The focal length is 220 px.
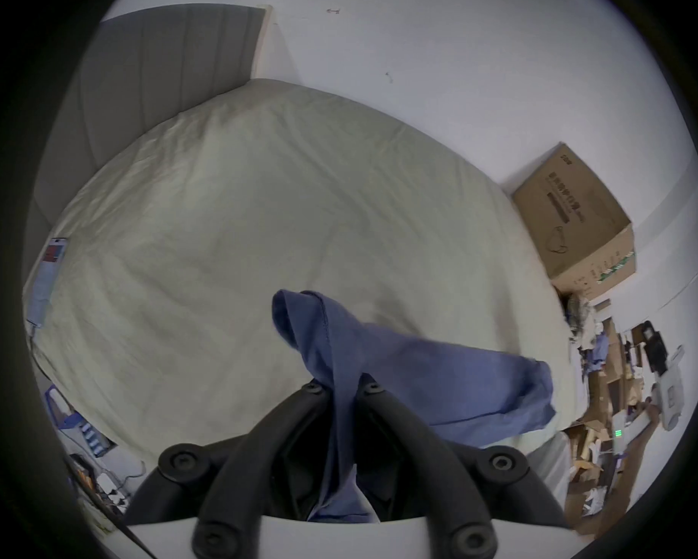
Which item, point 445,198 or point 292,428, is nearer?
point 292,428

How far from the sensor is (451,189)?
23.61 inches

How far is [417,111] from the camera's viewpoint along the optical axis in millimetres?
769

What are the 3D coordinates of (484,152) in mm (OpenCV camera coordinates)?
(712, -667, 863)

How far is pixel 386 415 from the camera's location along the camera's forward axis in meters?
0.070

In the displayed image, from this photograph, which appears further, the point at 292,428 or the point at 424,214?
the point at 424,214

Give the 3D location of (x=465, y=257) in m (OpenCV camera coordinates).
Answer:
(0.266, -0.049, 0.447)

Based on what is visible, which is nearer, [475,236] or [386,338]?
[386,338]

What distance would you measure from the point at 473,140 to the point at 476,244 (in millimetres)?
750

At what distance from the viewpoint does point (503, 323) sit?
406 mm

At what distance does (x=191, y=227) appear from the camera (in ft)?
0.824

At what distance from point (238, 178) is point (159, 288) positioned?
228 mm

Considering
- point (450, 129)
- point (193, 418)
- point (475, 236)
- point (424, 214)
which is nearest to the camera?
point (193, 418)

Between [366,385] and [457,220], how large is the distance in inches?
21.42

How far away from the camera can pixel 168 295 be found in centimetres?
20.1

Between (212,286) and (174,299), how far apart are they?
0.051 meters

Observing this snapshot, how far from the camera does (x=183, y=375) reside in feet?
0.564

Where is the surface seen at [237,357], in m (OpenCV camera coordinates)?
(-0.121, 0.085, 0.206)

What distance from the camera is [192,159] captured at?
0.306m

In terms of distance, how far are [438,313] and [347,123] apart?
625mm

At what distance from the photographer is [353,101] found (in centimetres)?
75.7

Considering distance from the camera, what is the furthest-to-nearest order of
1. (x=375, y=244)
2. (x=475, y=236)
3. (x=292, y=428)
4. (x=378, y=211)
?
1. (x=475, y=236)
2. (x=378, y=211)
3. (x=375, y=244)
4. (x=292, y=428)

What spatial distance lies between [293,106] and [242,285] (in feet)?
2.089
